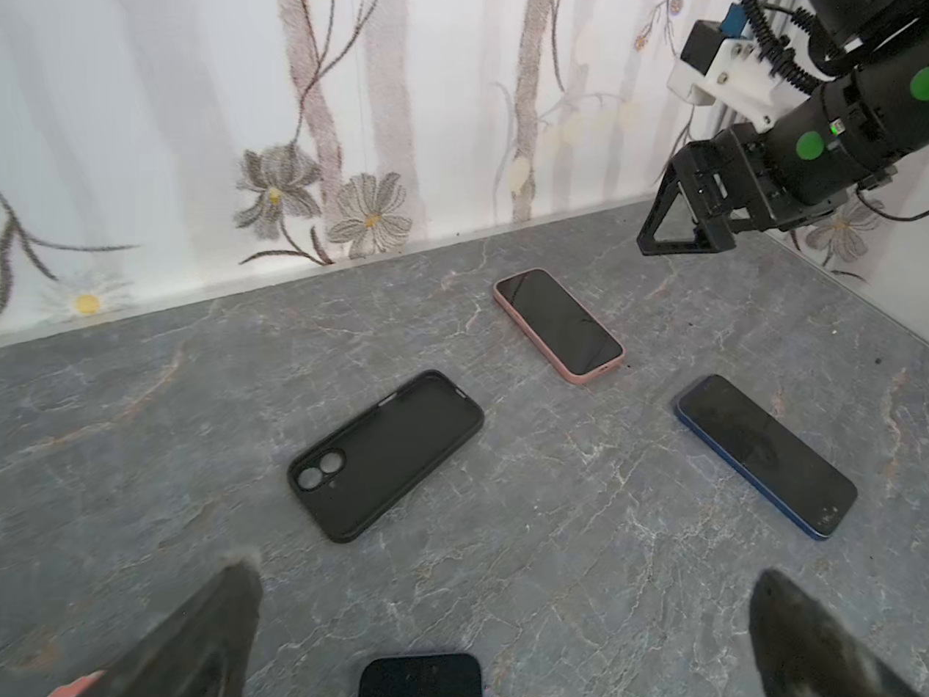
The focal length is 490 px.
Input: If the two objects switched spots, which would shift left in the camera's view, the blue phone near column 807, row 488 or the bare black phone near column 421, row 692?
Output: The blue phone.
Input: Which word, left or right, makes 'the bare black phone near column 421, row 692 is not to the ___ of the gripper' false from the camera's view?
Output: Left.
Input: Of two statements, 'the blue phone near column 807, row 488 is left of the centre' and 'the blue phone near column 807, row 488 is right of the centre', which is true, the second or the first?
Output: The second.
